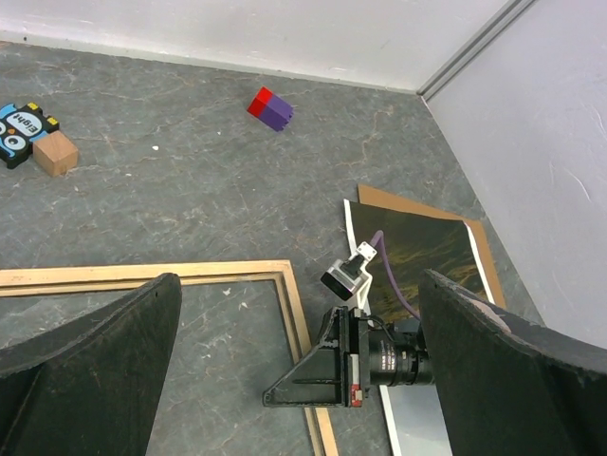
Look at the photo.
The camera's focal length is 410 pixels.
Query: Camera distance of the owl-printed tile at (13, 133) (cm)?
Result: 41.4 cm
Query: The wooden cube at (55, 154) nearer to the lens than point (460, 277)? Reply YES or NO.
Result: YES
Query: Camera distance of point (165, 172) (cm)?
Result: 50.3 cm
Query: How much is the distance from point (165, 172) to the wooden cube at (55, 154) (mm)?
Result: 121 mm
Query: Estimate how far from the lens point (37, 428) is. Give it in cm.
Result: 6.8 cm
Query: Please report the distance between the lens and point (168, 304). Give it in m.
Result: 0.133 m
